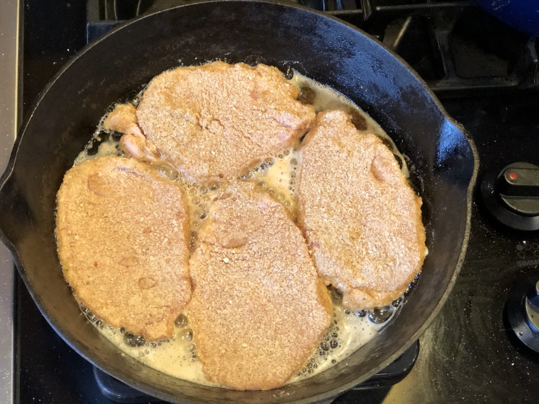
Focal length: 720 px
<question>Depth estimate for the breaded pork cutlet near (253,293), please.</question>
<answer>Around 474 mm</answer>
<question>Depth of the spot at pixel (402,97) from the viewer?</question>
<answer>Around 509 mm</answer>
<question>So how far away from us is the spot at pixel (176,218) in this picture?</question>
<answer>Around 490 mm</answer>
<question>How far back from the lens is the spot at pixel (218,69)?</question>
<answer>Around 523 mm</answer>
